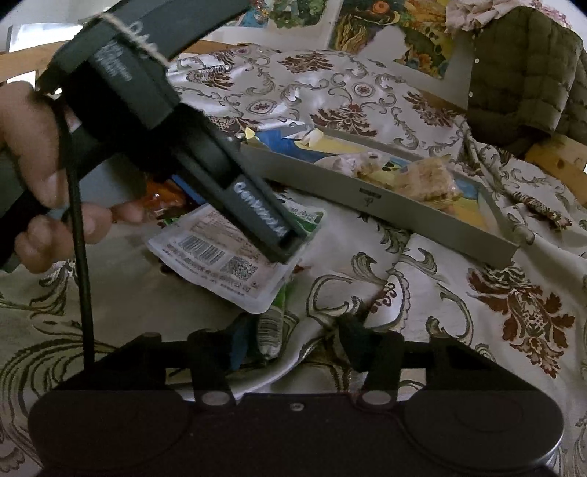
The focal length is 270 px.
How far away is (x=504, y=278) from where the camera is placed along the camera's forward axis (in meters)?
0.265

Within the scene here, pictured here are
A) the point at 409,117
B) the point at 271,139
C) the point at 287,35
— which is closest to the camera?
the point at 271,139

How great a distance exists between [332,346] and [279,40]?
1332 mm

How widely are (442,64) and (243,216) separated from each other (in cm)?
129.2

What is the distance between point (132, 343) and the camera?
74 millimetres

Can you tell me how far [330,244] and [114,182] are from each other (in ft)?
0.624

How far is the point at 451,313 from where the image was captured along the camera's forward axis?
0.191 m

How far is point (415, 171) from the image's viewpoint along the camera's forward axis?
317 mm

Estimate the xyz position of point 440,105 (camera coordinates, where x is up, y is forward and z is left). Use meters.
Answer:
(0.619, 0.913, -0.604)

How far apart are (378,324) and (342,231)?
12.8cm

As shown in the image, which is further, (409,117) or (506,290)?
(409,117)

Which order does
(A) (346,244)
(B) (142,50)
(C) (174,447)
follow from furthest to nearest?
(A) (346,244)
(B) (142,50)
(C) (174,447)

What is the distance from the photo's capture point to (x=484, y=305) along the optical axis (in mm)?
206

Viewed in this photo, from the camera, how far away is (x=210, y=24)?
0.070m

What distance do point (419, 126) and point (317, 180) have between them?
19.98 inches

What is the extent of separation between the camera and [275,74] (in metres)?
0.632

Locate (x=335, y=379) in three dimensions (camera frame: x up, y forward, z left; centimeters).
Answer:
(-6.8, 13.7, -2.1)

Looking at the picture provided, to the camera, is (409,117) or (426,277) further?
(409,117)

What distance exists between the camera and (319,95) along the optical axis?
0.619 metres

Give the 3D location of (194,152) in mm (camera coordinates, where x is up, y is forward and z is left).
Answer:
(36, 89, 36)

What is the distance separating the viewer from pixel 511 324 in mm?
194

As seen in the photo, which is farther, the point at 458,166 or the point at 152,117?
the point at 458,166

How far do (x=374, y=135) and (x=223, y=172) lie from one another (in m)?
0.596
